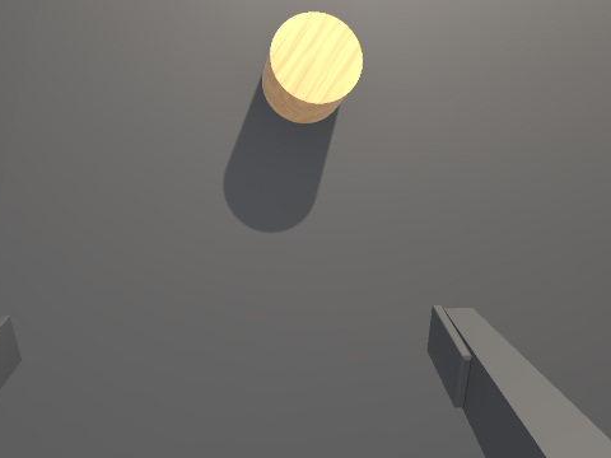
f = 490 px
how much do i slide the jaws over and up or down so they're lined up on the cylinder
[A] 3.1 cm to the left, 3.1 cm up
[B] 3.1 cm to the right, 3.1 cm up
[C] 3.1 cm to the right, 3.1 cm down
[D] 3.1 cm to the left, 3.1 cm down
Answer: B
Is the spot at column 65, row 98 sitting left or right of the fingertips?
[A] left
[B] right
Answer: A
How far left/right must the TCP travel to sit in line with the spot at column 304, row 210?
[A] 3.0 cm to the right
[B] 3.0 cm to the left
Answer: A
From the tips of the fingers, how far is it to the spot at column 45, row 108?
[A] 13.4 cm
[B] 23.1 cm
[C] 4.5 cm
[D] 7.8 cm
Answer: B
